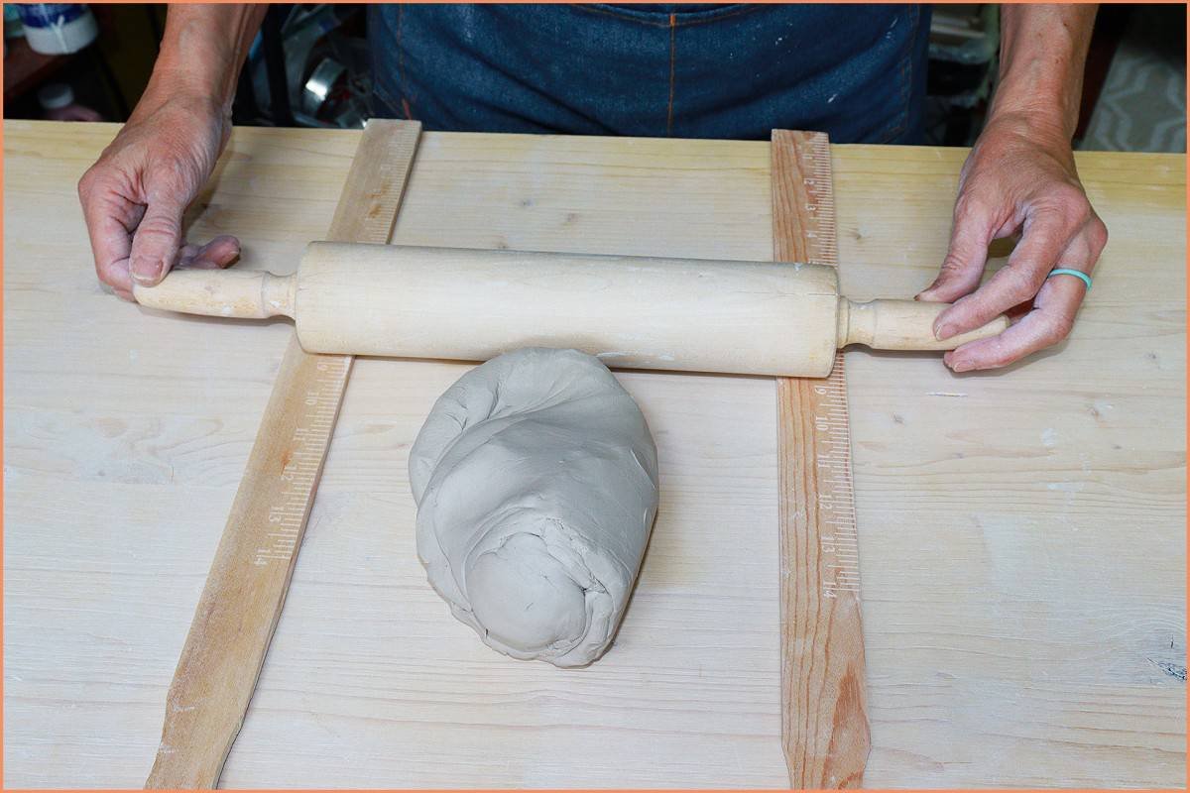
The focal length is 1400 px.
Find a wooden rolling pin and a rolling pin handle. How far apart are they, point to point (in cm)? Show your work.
Wooden rolling pin: pixel (561, 308), depth: about 65.8 cm
Rolling pin handle: pixel (902, 325), depth: about 66.4 cm
Offset across the image: about 16.2 cm
Depth offset = 66.4 - 65.8 = 0.6 cm
Straight-line distance = sqrt(offset across the image^2 + depth offset^2) = sqrt(16.2^2 + 0.6^2) = 16.2 cm
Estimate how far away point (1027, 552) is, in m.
0.62
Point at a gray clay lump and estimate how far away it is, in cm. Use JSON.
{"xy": [535, 502], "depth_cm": 56.7}
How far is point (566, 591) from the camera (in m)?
0.56
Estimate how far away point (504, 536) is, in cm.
56.6
